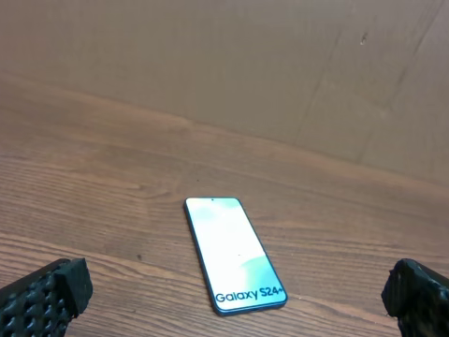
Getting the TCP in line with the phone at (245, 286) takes 19 millimeters to the right and 157 millimeters down.
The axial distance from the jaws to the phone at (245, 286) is 141 millimeters.
